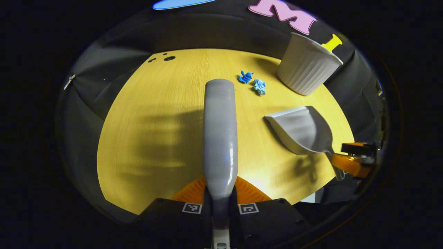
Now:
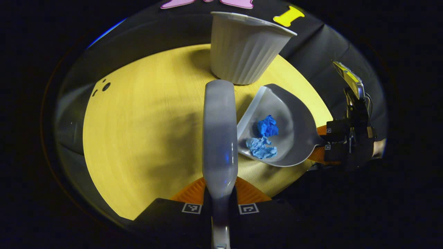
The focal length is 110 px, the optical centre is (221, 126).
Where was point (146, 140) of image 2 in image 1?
hidden
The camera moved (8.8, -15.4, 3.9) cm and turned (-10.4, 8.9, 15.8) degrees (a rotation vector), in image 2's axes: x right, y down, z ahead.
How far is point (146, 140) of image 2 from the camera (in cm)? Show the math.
Same point in image 1: hidden, so can't triangulate
Depth by eye ≈ 21.1 cm
